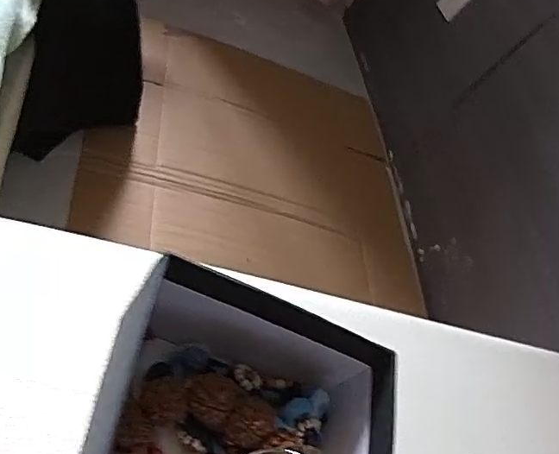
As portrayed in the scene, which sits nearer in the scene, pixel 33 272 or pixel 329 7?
pixel 33 272

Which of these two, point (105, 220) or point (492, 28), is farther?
point (492, 28)

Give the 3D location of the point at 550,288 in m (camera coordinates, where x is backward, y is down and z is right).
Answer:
(-0.795, 0.083, 0.449)

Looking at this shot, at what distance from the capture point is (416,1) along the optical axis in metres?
1.322

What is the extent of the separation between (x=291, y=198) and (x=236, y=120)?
0.679 feet

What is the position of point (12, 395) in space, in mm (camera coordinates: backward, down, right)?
(-176, 61, -102)

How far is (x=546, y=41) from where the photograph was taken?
91.6cm

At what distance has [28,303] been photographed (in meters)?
0.201

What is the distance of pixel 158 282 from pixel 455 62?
113.9 cm

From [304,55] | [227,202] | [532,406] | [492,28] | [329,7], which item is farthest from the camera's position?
[329,7]

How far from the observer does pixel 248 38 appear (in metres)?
1.302

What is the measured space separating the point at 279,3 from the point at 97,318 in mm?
1488

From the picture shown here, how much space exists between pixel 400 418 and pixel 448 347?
71mm

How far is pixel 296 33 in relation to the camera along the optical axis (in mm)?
1442

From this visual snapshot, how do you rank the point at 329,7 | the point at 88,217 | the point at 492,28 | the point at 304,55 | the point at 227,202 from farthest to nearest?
1. the point at 329,7
2. the point at 304,55
3. the point at 492,28
4. the point at 227,202
5. the point at 88,217

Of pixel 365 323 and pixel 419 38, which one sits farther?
pixel 419 38

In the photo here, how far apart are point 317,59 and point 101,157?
0.756 meters

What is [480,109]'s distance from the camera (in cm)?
104.3

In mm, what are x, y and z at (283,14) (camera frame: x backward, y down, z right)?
(-1472, -628, 17)

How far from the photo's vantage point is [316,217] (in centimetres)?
102.8

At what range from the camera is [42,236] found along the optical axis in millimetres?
222

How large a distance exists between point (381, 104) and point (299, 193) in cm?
47.1

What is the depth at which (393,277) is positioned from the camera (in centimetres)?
104.7
